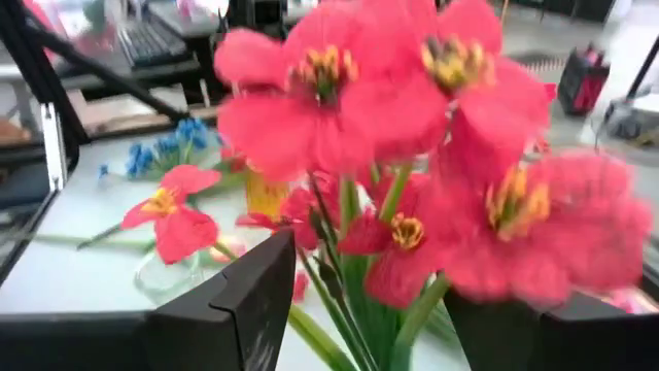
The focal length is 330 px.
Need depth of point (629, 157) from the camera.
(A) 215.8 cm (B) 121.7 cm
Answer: A
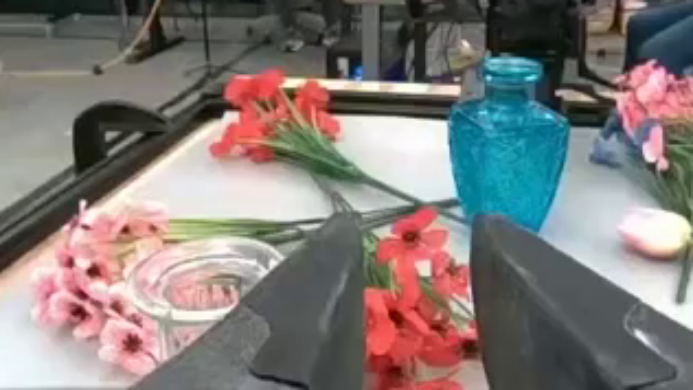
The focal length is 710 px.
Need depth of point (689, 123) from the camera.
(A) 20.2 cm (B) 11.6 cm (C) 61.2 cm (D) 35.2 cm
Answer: C
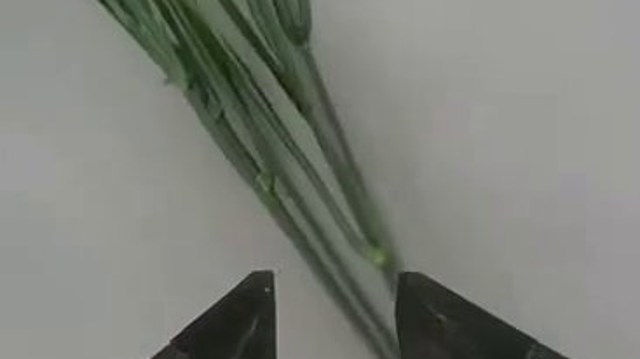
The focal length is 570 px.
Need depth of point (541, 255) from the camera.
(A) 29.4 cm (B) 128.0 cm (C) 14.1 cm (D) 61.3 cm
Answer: C
